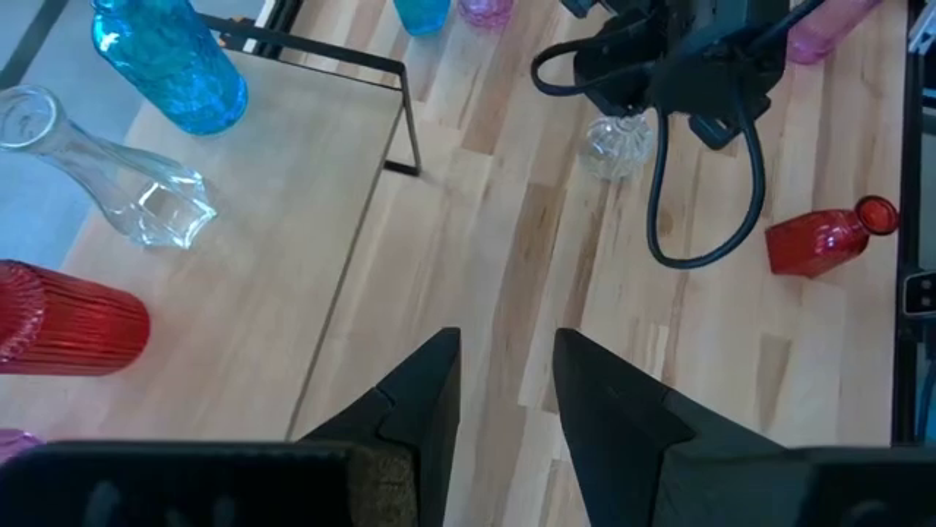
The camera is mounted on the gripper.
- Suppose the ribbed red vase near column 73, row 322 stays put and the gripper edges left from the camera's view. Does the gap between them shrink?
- yes
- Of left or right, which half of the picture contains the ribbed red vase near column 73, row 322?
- left
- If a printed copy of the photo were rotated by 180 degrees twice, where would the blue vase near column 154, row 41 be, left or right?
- left
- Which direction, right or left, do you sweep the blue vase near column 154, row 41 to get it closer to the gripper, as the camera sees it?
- right
